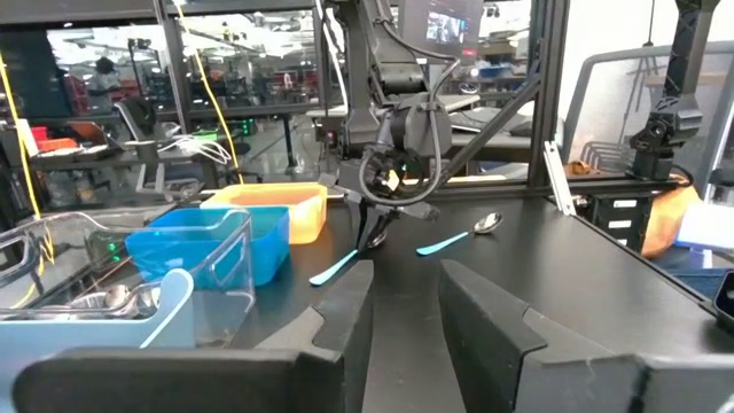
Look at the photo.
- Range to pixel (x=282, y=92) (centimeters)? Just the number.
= 339.7
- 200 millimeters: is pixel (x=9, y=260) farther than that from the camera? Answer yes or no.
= yes
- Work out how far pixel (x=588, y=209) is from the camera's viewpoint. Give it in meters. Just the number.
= 0.742
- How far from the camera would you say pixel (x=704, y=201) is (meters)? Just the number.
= 0.912
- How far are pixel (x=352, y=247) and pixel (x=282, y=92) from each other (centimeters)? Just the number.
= 315.7
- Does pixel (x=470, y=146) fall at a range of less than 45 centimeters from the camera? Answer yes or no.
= no
